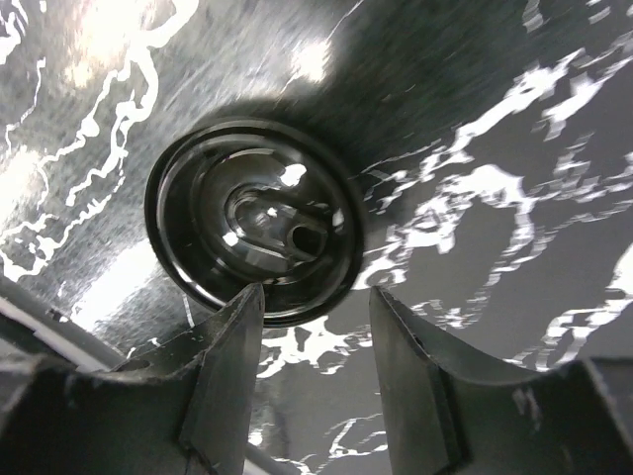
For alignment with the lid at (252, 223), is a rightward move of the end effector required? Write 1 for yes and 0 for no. 0
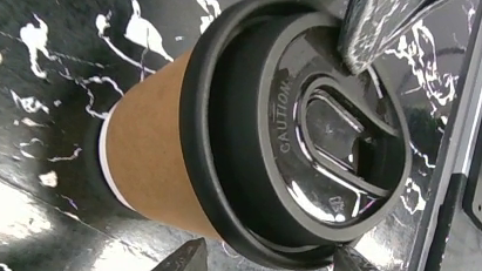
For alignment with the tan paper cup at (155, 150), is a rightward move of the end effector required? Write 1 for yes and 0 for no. 0
